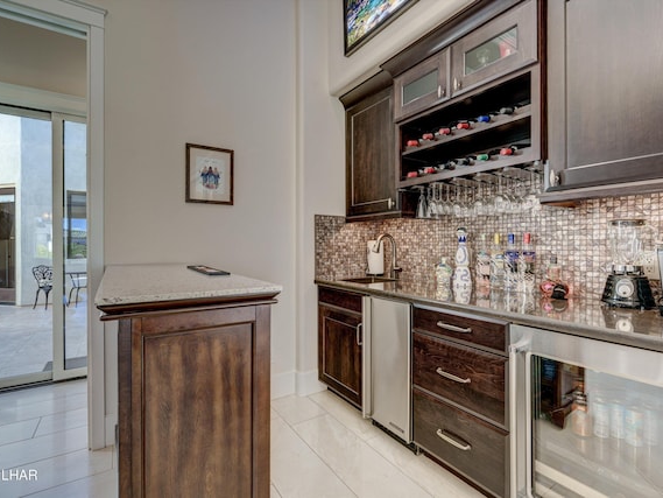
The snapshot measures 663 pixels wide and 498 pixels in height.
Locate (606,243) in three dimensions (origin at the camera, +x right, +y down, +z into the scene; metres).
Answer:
(1.32, -0.03, 1.70)

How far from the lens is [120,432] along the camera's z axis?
100 cm

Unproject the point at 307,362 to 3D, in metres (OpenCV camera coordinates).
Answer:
(-0.20, 0.90, 2.79)

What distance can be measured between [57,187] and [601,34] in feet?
12.3

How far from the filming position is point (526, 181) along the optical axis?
6.57 ft

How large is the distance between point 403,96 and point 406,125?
182mm

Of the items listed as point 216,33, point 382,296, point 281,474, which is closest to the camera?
point 281,474

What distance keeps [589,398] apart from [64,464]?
252 centimetres

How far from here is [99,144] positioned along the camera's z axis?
2090mm

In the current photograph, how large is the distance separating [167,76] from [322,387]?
2.55 m

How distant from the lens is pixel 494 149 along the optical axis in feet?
6.84

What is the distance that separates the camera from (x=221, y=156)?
8.28 ft

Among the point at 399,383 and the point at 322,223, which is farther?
the point at 322,223

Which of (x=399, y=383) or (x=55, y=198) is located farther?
(x=55, y=198)

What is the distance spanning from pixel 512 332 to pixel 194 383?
1217mm

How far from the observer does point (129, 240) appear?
2189 mm

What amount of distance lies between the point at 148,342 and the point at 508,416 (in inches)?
54.6

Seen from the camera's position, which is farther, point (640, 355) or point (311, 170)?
point (311, 170)

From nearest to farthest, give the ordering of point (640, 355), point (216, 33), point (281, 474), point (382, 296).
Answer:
point (640, 355) < point (281, 474) < point (382, 296) < point (216, 33)

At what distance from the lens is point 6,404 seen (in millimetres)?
2541

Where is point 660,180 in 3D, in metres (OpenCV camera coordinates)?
(1.19, -0.25, 1.28)

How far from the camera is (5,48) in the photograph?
104 inches

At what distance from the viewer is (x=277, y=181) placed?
2774mm
